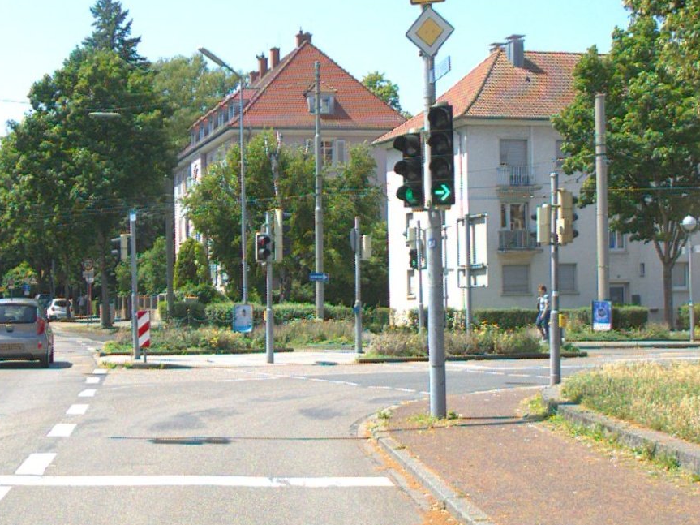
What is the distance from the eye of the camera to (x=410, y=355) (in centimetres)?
3123

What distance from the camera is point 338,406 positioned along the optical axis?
18.0 meters

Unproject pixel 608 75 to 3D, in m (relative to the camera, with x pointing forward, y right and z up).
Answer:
(53.87, 10.35, 7.14)

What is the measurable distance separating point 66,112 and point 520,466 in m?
54.9

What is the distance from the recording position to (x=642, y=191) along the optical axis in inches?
2162

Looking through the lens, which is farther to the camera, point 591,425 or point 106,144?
point 106,144

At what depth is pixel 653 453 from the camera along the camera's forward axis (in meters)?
11.1

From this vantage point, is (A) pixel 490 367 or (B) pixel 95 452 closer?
(B) pixel 95 452

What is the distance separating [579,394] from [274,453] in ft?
13.4

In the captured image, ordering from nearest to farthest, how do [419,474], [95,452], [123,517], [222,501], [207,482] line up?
[123,517] → [222,501] → [207,482] → [419,474] → [95,452]

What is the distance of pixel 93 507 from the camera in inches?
361

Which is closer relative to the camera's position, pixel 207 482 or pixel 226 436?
pixel 207 482

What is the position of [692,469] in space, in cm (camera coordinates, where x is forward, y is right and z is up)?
(1025, 262, -152)

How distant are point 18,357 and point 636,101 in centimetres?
3190

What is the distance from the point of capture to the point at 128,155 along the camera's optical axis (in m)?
63.3

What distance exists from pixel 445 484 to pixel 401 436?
3.17 meters

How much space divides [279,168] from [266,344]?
3020cm

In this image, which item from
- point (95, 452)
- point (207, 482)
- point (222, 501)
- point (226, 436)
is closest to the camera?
point (222, 501)

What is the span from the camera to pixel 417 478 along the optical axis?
10.9 meters

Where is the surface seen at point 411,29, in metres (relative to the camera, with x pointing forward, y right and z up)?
(15.16, 0.70, 2.53)

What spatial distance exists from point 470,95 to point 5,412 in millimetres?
50954

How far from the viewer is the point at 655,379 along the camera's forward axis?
53.2 ft

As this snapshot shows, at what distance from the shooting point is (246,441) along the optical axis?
13.4 m
